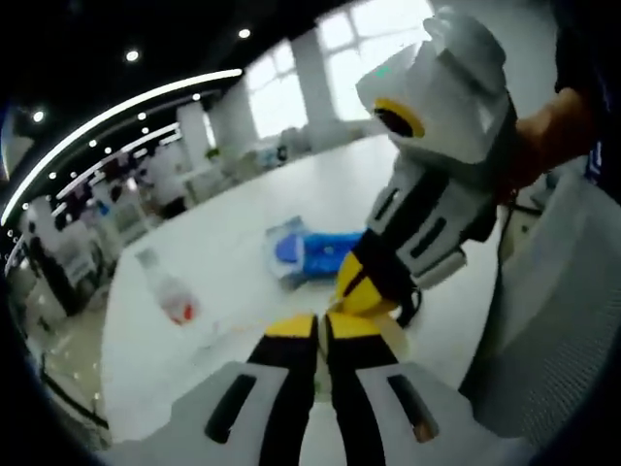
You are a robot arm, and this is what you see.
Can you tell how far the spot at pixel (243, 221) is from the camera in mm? 639 mm.
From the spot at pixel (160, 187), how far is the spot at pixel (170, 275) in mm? 2506 mm.
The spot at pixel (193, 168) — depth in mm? 4591 mm.
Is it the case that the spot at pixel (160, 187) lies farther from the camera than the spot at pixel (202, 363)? Yes.
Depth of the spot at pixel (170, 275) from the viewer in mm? 209 mm.
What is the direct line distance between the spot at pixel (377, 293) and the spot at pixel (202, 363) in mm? 279 mm.
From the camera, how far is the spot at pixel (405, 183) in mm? 128 mm.
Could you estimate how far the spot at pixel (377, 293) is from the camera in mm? 114 mm.
